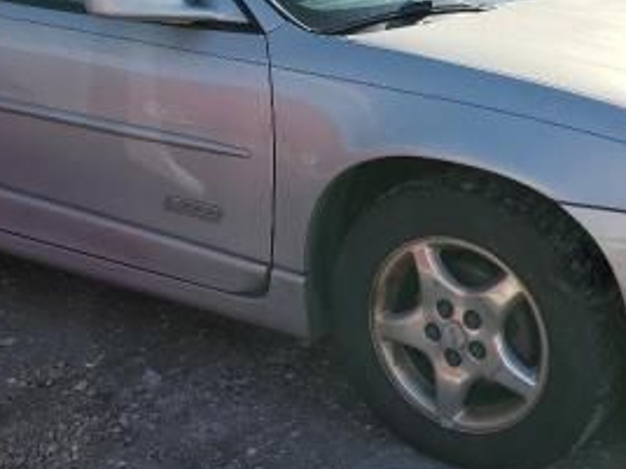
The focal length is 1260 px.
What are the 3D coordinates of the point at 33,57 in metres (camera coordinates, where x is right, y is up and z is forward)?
(-0.78, 0.49, 3.51)

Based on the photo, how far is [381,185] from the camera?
3.11m

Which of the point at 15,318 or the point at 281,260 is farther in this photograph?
the point at 15,318

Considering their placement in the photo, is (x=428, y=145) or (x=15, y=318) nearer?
(x=428, y=145)

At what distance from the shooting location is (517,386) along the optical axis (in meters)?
2.92

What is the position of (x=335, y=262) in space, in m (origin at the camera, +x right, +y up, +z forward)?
(0.06, -0.07, 3.15)

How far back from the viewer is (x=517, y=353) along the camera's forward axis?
293cm

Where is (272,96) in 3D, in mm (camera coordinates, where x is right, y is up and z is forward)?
(-100, 338, 3077)

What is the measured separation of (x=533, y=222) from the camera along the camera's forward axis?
9.10 ft

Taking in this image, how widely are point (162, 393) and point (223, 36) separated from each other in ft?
3.30

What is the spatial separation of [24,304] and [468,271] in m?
1.69

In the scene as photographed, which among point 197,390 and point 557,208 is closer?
point 557,208

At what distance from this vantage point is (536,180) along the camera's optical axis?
271 centimetres

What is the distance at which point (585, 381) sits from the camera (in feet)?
9.14

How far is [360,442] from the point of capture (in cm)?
325

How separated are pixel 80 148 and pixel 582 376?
152 centimetres

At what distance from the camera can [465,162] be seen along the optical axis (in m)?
2.80

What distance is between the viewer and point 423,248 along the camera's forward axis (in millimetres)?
2955

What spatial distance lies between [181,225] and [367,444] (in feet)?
2.46

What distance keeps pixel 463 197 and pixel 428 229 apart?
0.12 metres

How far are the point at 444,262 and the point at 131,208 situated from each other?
3.12 ft
